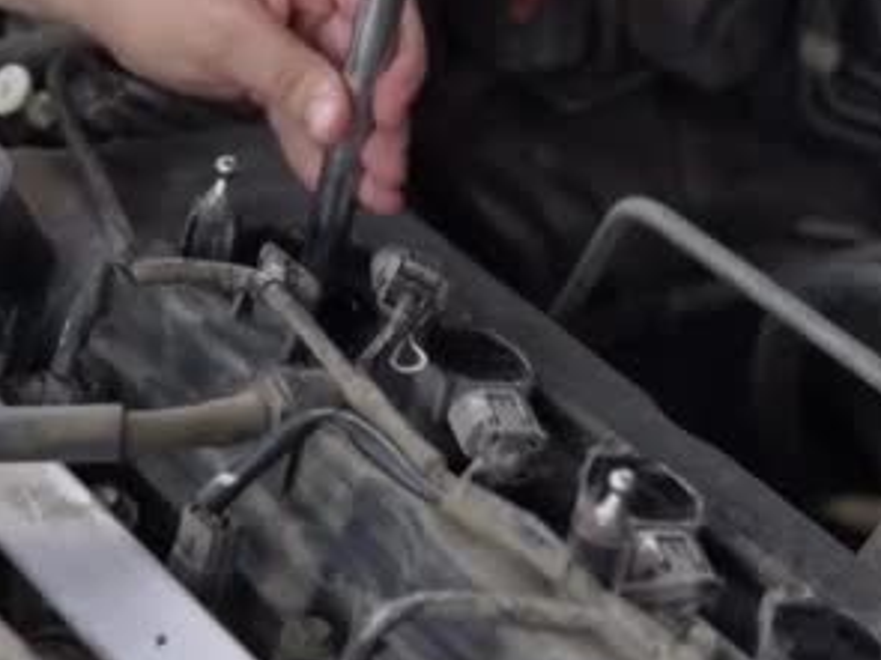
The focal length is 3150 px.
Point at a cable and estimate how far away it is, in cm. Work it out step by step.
Pixel: (297, 443)
Edges: (201, 488), (398, 449)
Size in the image = √((398 - 201)² + (488 - 449)²) = 201 px
Real size ≈ 8.0 cm
Depth = focal length · real size / size in the image = 3150 · 8.0 / 201 = 125.4 cm
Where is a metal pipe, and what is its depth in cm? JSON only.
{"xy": [855, 353], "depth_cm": 128.7}
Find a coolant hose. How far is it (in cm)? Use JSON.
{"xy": [16, 443], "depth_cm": 123.1}
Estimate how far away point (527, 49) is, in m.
1.62
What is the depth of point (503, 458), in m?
1.24
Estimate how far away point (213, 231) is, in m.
1.36
